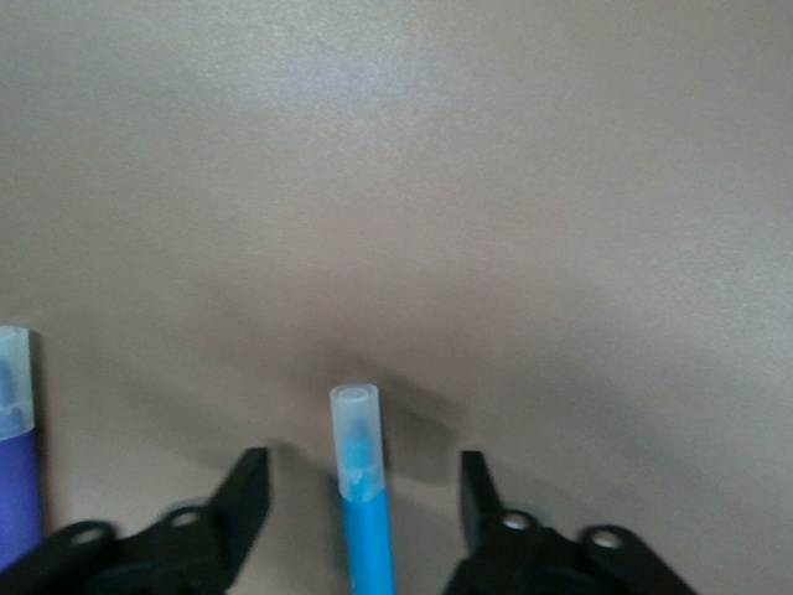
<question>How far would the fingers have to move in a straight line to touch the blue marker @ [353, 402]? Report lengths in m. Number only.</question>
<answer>0.028</answer>
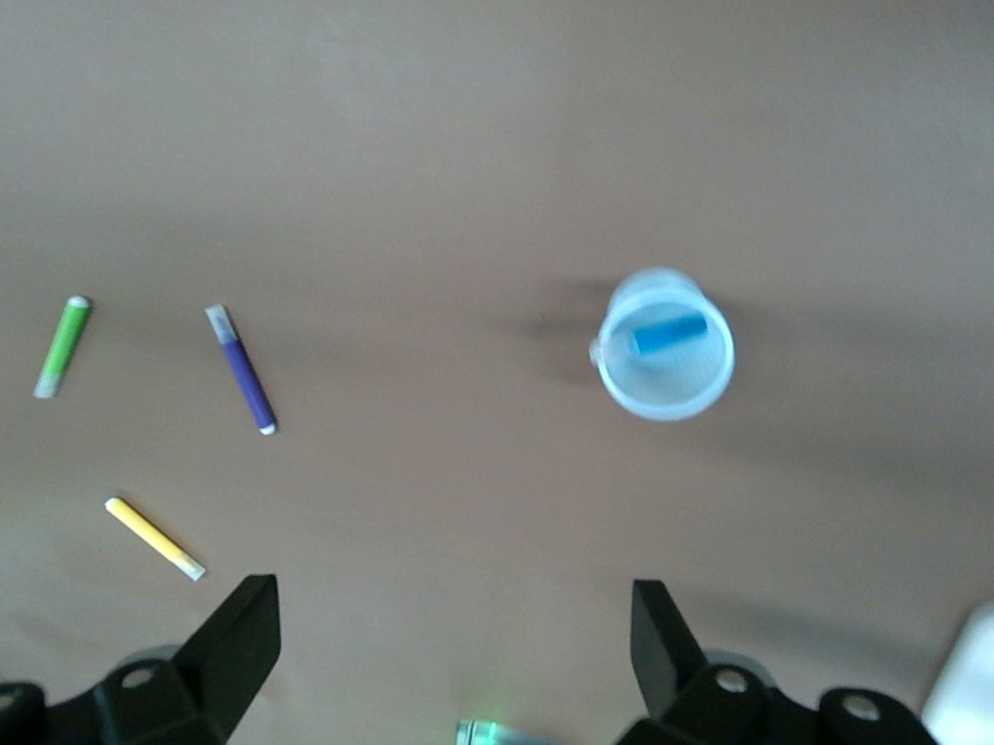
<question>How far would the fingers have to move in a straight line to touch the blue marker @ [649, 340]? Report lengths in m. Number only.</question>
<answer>0.307</answer>
